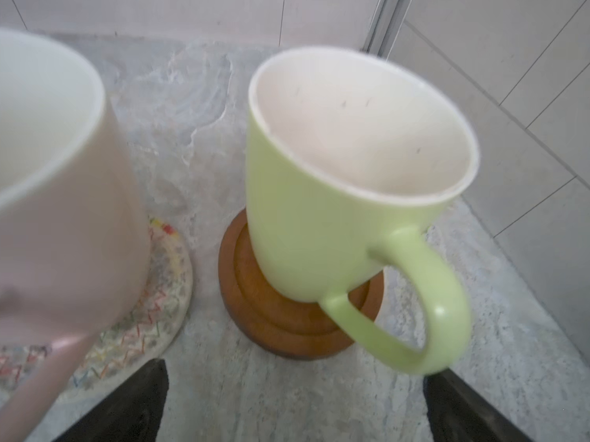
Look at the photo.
**Question:** Work out how far left or right the pink mug at (39, 243) is from the claw.
**Answer:** 2.4 inches left

**Question:** Quick one: lateral offset from the jaws to the green mug at (363, 137)?
**Answer:** 1.4 inches right

**Question:** How far ahead of your fingertips is the green mug at (363, 137), counting only the way the gripper faces?
**Answer:** 3.0 inches

**Question:** distance camera the pink mug at (39, 243)
**Answer:** 2.5 inches

